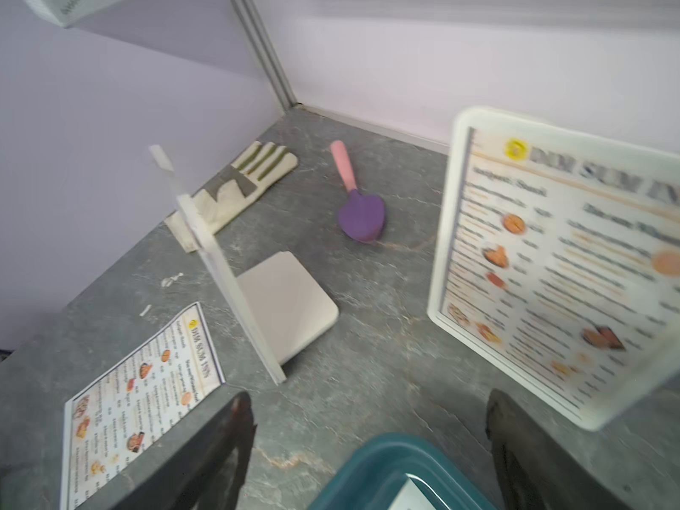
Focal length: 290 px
I need to move sideways to line up with the white plastic menu holder @ (605, 259), and the move is 135 mm right.
To center on the purple trowel, the arm must translate left.
From the fingertips, the distance to the DIM SUM INN sheet @ (134, 402) comes to 428 mm.
The forward distance from the fingertips along the gripper's axis to the white plastic menu holder @ (605, 259) is 83 mm.
